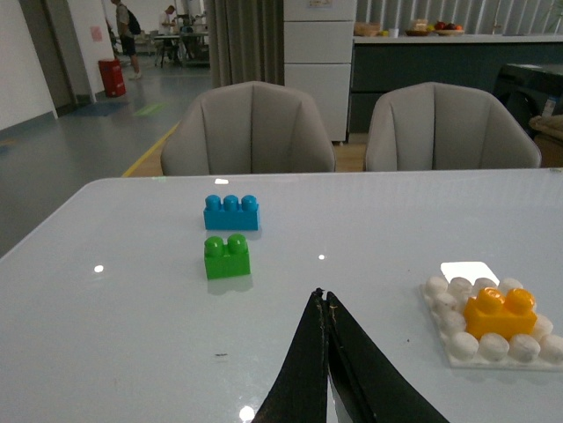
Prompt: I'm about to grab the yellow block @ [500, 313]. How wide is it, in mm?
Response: 46 mm

